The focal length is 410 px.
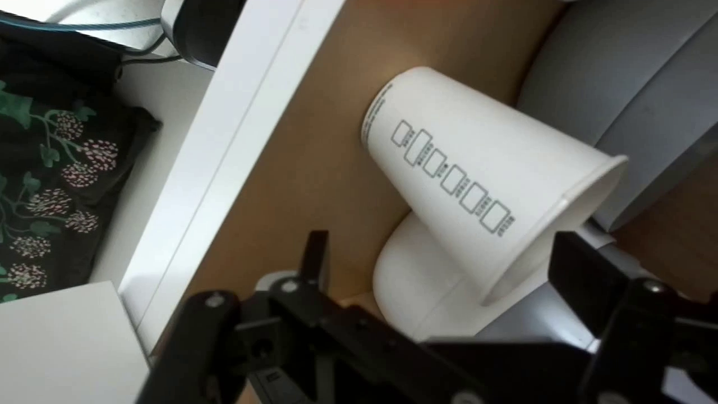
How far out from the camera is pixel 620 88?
23.2cm

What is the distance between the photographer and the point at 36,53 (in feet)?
2.918

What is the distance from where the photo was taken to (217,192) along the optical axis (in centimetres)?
21.2

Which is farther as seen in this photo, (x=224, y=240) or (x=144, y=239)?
(x=144, y=239)

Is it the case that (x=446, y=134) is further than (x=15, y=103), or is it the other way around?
(x=15, y=103)

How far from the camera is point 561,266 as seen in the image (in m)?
0.153

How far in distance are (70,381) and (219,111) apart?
0.486 feet

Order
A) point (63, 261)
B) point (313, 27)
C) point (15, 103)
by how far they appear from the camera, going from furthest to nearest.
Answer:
point (63, 261) → point (15, 103) → point (313, 27)

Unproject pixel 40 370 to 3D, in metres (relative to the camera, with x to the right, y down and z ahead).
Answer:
(-0.152, 0.078, 0.194)

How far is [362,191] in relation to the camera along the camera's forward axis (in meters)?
0.272

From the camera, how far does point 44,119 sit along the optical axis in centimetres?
85.5

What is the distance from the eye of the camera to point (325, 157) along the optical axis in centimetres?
22.5

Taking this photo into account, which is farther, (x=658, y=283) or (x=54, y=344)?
(x=54, y=344)

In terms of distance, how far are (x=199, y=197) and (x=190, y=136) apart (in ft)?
0.110

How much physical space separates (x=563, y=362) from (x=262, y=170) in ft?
0.510

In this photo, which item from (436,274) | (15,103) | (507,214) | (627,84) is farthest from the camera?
(15,103)

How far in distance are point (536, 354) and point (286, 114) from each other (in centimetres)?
14.2

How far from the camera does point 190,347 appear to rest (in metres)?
0.091

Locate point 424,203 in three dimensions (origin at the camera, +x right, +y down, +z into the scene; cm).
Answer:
(2.8, -0.1, 18.7)

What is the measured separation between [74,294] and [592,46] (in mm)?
329

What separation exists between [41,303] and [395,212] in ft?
0.743

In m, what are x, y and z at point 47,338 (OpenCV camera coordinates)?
(-0.157, 0.067, 0.206)

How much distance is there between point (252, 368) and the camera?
4.51 inches
